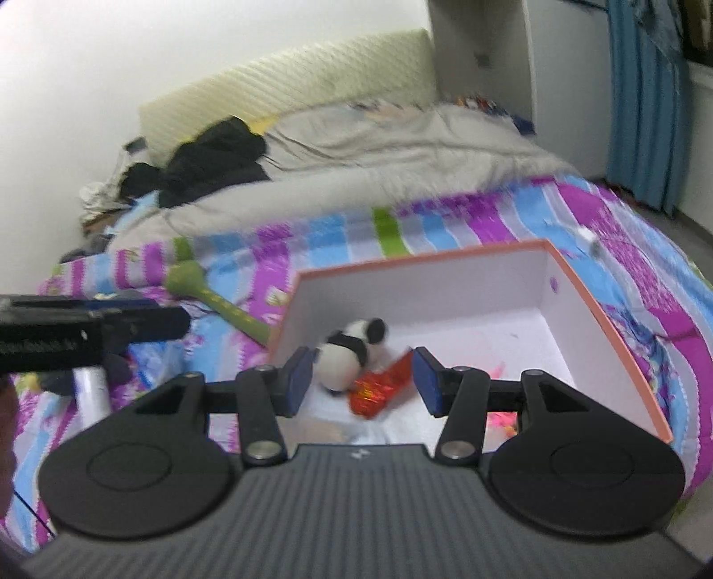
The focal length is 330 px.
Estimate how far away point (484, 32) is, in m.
1.572
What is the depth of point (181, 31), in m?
1.375
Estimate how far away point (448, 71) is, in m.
1.718
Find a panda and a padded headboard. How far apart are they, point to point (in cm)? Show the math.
Panda: at (347, 350), depth ~ 39.3 cm
Padded headboard: at (392, 65), depth ~ 163.9 cm
Gap in the image plane ~ 133.8 cm
Depth gap = 163.9 - 39.3 = 124.6 cm
Distance = sqrt(gap in the image plane**2 + depth gap**2) = sqrt(133.8**2 + 124.6**2) = 182.8 cm
